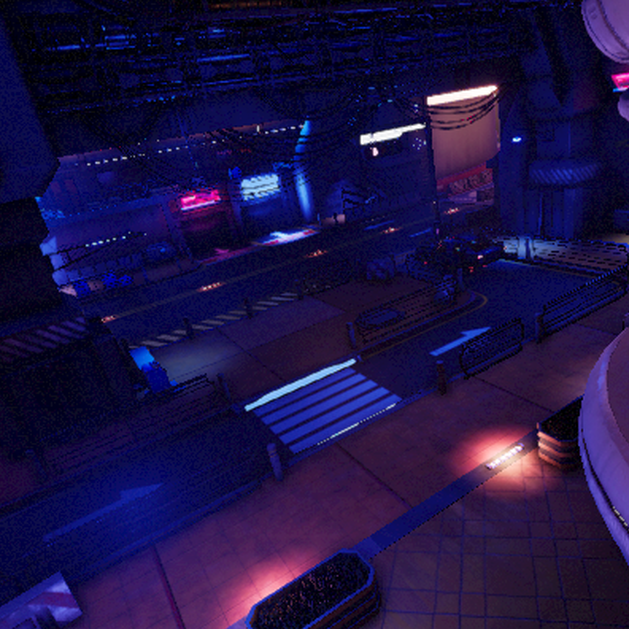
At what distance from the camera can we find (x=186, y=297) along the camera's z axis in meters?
31.1

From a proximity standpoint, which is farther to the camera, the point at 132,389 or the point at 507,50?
the point at 507,50

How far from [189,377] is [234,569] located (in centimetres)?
1028

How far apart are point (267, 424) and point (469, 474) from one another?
6.74m

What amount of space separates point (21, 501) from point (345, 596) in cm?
1062

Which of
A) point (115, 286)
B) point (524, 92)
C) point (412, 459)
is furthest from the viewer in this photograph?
point (115, 286)

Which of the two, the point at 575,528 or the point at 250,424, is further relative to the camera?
the point at 250,424

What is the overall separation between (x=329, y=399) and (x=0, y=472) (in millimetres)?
10107

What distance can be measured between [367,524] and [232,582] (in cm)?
296

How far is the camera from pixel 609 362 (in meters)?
6.21

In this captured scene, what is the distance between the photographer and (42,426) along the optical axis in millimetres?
17262

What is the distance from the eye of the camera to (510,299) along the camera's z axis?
21129 mm

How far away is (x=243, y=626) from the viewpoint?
9.25m

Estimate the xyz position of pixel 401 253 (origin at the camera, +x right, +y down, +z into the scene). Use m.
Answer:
(5.49, -3.71, 31.18)

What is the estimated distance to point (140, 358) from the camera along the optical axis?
20.8 meters

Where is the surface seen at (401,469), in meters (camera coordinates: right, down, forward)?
(2.19, 3.86, 12.27)

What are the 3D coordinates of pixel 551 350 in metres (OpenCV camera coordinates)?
(7.93, 1.21, 16.03)

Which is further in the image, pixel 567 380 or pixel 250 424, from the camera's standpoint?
pixel 250 424

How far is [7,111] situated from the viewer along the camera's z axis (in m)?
14.8

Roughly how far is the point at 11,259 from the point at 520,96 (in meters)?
26.1

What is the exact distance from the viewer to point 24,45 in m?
16.5

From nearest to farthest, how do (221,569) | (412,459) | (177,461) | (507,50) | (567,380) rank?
(221,569), (412,459), (567,380), (177,461), (507,50)

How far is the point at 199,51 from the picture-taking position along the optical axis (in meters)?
17.3
